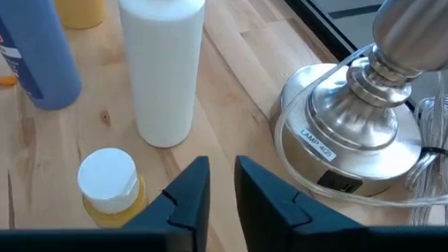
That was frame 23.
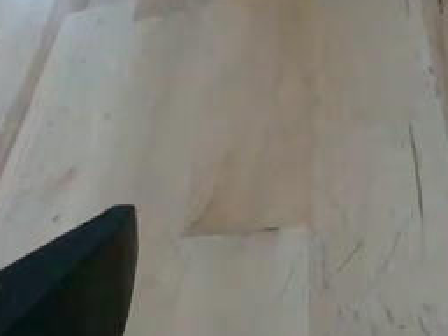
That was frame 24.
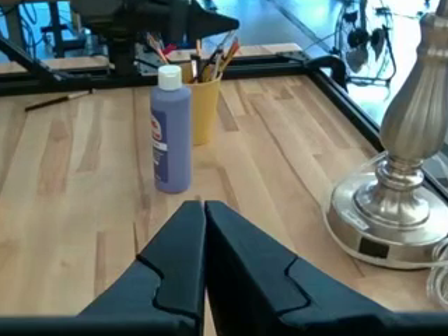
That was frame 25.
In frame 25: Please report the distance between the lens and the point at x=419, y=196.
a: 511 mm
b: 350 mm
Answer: a
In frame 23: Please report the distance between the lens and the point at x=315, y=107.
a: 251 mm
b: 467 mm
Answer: a
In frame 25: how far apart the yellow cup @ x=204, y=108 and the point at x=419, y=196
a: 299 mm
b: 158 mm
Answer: a
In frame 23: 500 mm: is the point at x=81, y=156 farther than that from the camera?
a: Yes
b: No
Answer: b
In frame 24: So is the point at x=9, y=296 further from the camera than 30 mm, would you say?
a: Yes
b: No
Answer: a
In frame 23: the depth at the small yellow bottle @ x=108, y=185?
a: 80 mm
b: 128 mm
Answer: b
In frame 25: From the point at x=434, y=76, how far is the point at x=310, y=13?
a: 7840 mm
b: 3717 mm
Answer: b
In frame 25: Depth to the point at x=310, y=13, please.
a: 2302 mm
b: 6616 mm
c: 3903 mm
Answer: c
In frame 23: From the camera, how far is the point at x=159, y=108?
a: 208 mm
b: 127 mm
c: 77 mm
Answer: a
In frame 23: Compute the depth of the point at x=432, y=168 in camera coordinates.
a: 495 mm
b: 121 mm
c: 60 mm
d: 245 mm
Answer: d
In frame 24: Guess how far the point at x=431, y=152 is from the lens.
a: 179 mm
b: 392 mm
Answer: a
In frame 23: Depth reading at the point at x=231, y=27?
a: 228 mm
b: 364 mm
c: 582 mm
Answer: b
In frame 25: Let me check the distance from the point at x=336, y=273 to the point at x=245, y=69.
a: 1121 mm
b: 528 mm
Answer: b
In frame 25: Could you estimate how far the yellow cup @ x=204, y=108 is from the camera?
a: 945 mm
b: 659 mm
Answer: b
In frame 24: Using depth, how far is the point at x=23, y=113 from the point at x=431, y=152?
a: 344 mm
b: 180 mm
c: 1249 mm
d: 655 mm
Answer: b
